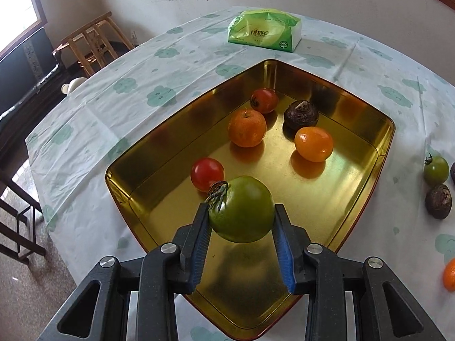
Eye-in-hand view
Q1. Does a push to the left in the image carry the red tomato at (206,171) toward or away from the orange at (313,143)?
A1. away from

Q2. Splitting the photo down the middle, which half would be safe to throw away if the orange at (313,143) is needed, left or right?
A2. left

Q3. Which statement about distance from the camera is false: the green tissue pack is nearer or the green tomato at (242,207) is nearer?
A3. the green tissue pack is nearer

